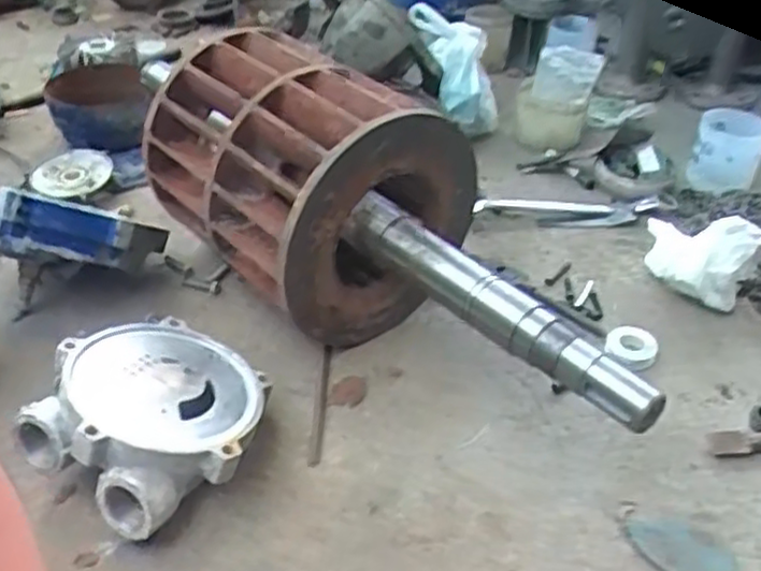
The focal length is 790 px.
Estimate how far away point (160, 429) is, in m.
0.77
